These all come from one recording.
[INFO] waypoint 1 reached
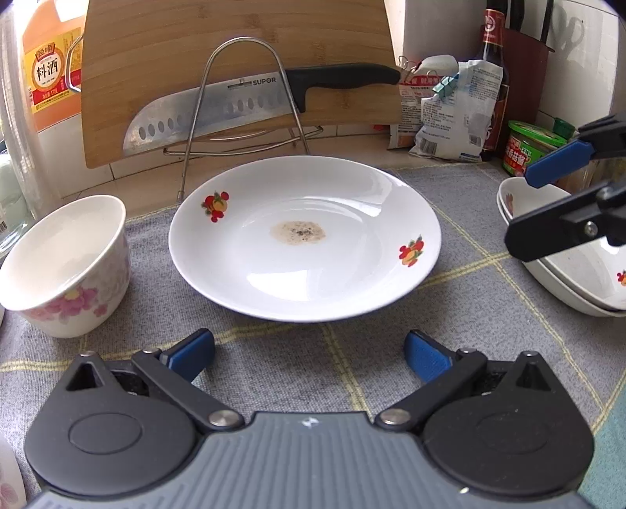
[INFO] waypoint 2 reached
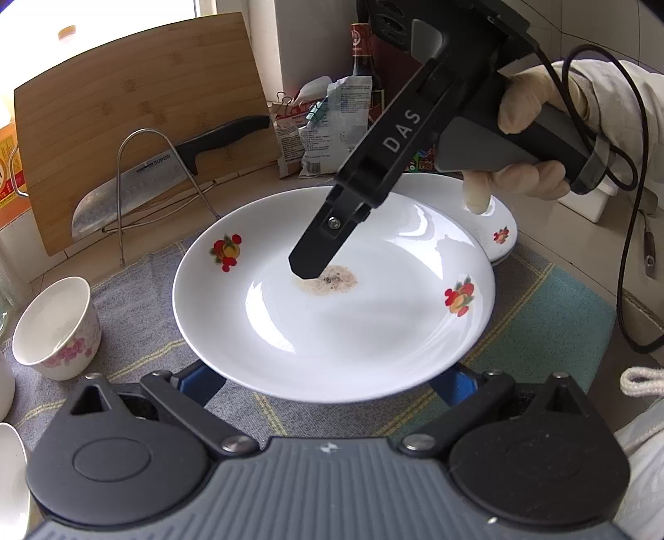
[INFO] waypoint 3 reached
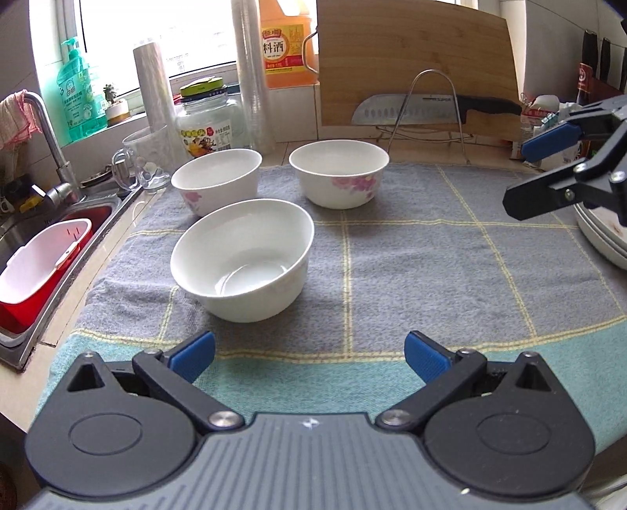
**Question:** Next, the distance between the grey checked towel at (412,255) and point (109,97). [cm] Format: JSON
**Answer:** {"estimate_cm": 71.0}

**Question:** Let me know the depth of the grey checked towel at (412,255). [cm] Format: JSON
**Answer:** {"estimate_cm": 28.0}

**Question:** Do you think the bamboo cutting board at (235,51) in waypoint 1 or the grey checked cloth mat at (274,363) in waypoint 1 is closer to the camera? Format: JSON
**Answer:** {"estimate": "grey checked cloth mat"}

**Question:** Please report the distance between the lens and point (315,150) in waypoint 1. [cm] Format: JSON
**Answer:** {"estimate_cm": 36.8}

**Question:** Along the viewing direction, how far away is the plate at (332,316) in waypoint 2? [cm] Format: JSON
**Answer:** {"estimate_cm": 17.3}

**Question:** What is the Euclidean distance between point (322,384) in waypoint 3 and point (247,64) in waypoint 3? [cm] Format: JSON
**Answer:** {"estimate_cm": 45.2}

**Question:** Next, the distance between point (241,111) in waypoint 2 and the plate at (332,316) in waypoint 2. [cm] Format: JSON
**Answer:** {"estimate_cm": 34.2}

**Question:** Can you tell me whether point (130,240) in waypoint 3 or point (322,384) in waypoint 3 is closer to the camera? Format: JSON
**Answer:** {"estimate": "point (322,384) in waypoint 3"}

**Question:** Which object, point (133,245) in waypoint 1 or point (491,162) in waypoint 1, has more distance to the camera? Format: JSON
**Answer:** {"estimate": "point (491,162) in waypoint 1"}

